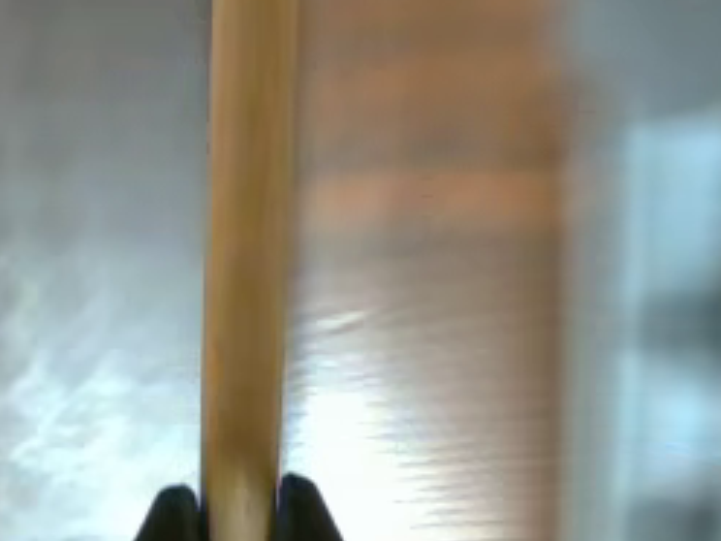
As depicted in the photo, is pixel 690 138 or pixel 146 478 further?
pixel 146 478

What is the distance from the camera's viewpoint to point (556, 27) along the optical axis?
219mm

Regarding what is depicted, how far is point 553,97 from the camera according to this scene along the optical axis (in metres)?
0.224

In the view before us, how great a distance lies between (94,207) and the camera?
0.735 feet

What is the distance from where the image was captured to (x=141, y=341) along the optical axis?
0.235m

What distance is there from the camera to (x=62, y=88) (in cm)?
21.5

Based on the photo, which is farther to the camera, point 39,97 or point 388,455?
point 388,455

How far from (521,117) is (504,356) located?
0.059 metres

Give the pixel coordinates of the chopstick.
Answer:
(260, 79)

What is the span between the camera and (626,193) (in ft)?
0.753

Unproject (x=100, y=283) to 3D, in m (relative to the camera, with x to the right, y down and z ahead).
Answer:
(-0.065, 0.003, 0.230)

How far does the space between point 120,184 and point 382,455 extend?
0.317ft

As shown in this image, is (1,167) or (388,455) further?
(388,455)

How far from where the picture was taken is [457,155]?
0.228 metres

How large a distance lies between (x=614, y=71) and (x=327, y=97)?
0.212 feet

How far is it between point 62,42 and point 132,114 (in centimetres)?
2.4

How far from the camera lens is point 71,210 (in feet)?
0.735

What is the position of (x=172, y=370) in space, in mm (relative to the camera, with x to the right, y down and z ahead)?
(-48, 26, 239)
